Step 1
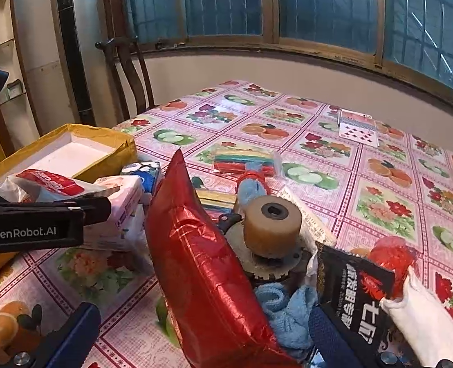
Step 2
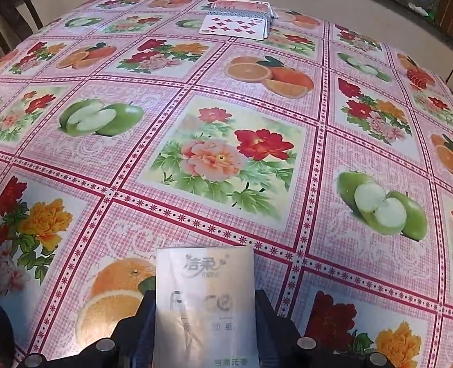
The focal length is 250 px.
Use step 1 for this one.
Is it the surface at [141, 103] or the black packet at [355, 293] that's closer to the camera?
The black packet at [355, 293] is closest.
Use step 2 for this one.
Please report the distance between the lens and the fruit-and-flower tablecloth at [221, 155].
Roughly 17.1 centimeters from the viewpoint.
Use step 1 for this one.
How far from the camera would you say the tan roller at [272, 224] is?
Somewhere near 13.1 centimeters.
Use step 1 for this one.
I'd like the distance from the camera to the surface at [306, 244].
Around 15.8 centimeters.
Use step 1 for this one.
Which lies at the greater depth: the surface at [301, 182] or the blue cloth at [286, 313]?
The surface at [301, 182] is the farther one.
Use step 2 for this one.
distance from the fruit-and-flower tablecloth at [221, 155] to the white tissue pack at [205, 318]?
Around 10.9 centimeters, point to point.
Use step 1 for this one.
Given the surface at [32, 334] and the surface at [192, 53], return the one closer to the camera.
The nearer one is the surface at [32, 334].
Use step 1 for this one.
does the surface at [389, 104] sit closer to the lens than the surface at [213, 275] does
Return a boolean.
False
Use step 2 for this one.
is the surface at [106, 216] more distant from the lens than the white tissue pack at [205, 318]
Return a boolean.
True
